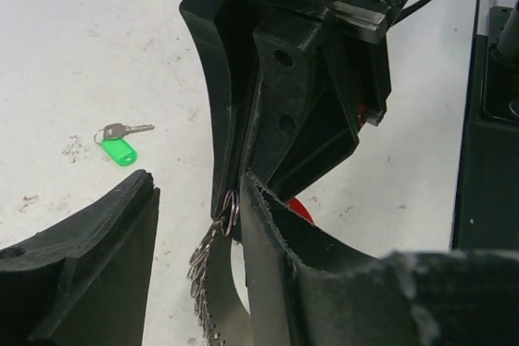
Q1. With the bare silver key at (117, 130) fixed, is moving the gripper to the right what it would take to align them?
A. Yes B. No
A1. B

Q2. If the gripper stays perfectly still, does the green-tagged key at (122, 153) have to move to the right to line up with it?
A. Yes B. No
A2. A

